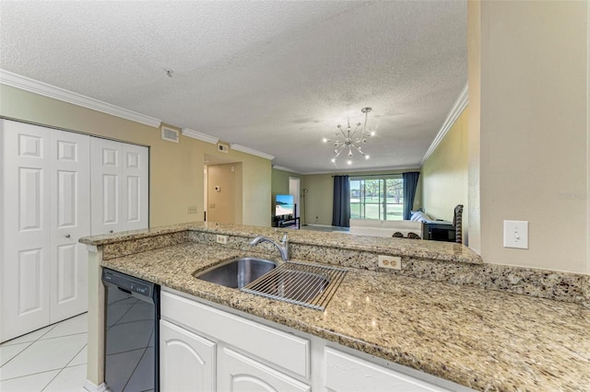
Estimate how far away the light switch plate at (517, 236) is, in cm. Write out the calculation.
Opposite edges: (515, 220), (515, 248)
Real size ~ 11.6 cm
Size in pixels = 248 - 220 = 28 px
Focal length ~ 220 px
Distance = focal length * real size / size in pixels = 220 * 11.6 / 28 = 91.1 cm
